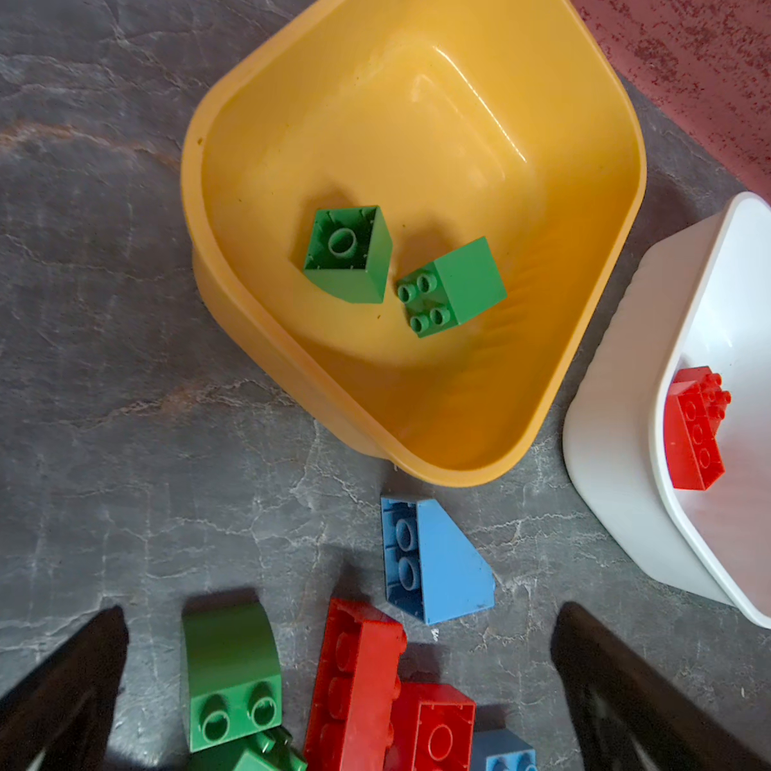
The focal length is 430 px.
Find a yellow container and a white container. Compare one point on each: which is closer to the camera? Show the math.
Yellow container: pixel (449, 110), depth ~ 26.6 cm
White container: pixel (723, 306), depth ~ 35.3 cm
Depths: 26.6 < 35.3
Closer to the camera: yellow container
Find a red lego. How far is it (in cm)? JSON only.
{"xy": [351, 737], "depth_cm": 16.2}
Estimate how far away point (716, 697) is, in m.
0.310
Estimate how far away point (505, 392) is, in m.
0.201
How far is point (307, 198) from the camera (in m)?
0.216
